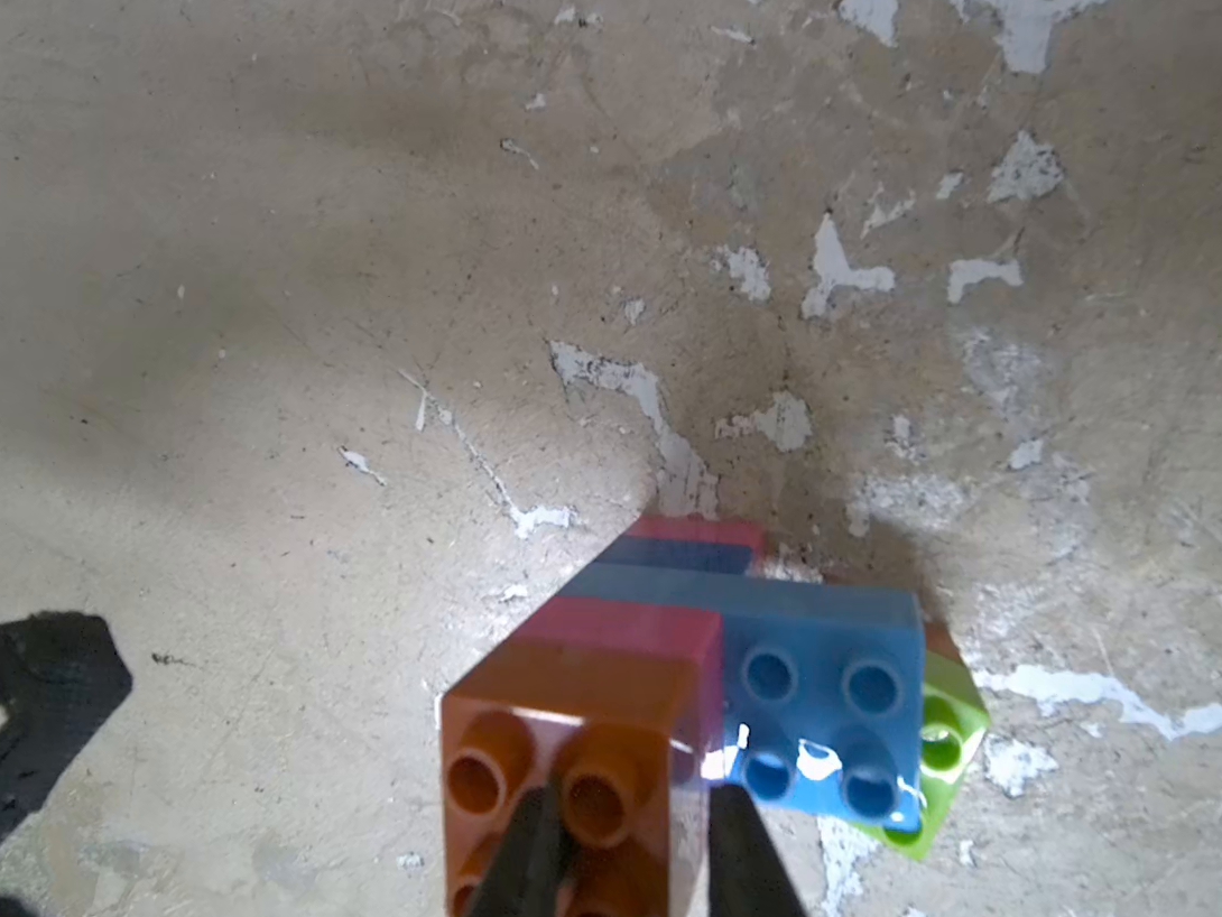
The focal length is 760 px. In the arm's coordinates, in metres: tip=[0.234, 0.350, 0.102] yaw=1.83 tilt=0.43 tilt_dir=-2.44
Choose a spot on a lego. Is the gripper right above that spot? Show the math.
Lego: pixel (825, 648)
Spot straight below the gripper: (634, 832)
Offset right in the picture ≈ 0.025 m
Offset up in the picture ≈ 0.011 m
Picture right, in the arm's axes = (cos(yaw), sin(yaw)) = (cos(1.83), sin(1.83)) = (-0.256, 0.967)
Picture up, in the arm's axes = (-sin(yaw), cos(yaw)) = (-0.967, -0.256)
Move = offset right * picture right + offset up * picture up = 0.025 * (-0.256, 0.967) + 0.011 * (-0.967, -0.256) = (-0.017, 0.021) m
Goal = tip + move = (0.234, 0.350) + (-0.017, 0.021) = (0.217, 0.371) m
Length of the move = sqrt((-0.017)^2 + 0.021^2) = 0.027 m
Lined up (within 0.02 m)? 0.027 >= 0.02, so no
